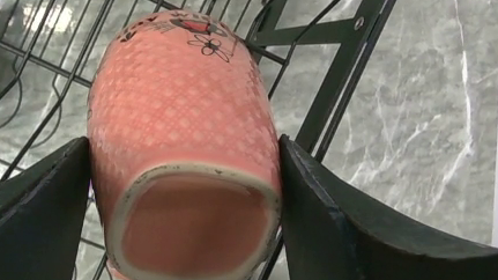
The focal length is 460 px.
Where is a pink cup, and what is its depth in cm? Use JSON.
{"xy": [184, 154], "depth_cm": 11.2}
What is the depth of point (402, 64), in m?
0.431
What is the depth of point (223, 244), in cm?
12.1
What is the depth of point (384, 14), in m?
0.169
